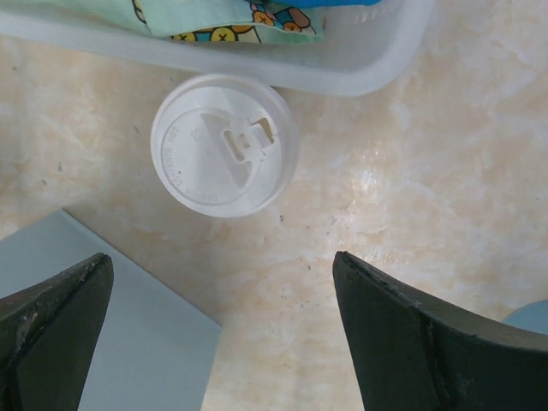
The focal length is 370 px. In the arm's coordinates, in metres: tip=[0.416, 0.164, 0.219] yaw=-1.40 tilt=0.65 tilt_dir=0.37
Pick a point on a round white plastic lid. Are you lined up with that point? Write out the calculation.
Round white plastic lid: pixel (225, 134)
Spot straight below the gripper: (244, 211)
Error right in the image ≈ -0.010 m
Error up in the image ≈ 0.045 m
Image right, in the arm's axes = (cos(yaw), sin(yaw)) = (cos(-1.40), sin(-1.40)) = (0.170, -0.985)
Image up, in the arm's axes = (-sin(yaw), cos(yaw)) = (0.985, 0.170)
Move = error right × image right + error up × image up = -0.010 × (0.170, -0.985) + 0.045 × (0.985, 0.170) = (0.043, 0.018) m
Goal = tip + move = (0.416, 0.164) + (0.043, 0.018) = (0.459, 0.182) m
Length of the move = √(0.043² + 0.018²) = 0.047 m
Lined up (within 0.02 m)? 0.047 ≥ 0.02, so no
